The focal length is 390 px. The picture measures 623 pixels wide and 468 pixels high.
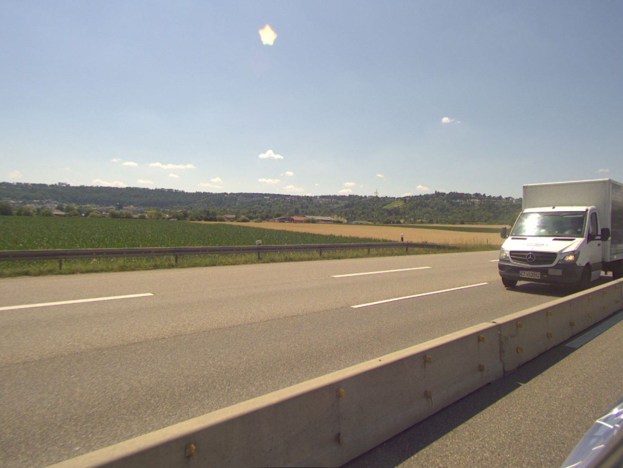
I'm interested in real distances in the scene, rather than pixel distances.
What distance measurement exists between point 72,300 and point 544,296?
34.2ft

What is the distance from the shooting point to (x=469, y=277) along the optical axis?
42.5 ft

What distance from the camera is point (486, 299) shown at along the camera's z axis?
28.5 feet

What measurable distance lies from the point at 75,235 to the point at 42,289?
3950cm

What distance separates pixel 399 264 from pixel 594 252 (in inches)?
310

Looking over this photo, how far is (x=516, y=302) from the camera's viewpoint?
8.47 m

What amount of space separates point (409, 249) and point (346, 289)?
671 inches

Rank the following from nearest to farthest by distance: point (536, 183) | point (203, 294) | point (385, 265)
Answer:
point (203, 294)
point (536, 183)
point (385, 265)

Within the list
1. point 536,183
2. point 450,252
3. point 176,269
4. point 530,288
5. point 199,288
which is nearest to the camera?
point 199,288

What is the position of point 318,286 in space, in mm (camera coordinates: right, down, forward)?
(174, 1332, 10345)

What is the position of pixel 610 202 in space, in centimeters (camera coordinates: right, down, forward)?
(832, -84, 1106)

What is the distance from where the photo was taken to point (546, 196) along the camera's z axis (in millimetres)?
12252

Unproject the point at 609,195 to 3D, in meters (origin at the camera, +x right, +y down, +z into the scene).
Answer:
(8.28, -1.04, 11.04)

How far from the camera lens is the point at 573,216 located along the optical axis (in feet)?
38.3

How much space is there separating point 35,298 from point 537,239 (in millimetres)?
12133

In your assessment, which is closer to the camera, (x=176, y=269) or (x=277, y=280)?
(x=277, y=280)

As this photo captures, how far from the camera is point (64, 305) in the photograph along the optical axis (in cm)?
736

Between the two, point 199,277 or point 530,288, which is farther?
point 199,277

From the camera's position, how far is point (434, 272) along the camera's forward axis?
46.3 feet

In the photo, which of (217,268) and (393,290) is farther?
(217,268)

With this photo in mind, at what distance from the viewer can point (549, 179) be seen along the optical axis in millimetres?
12057

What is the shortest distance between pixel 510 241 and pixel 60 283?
487 inches

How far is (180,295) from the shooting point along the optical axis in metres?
8.58
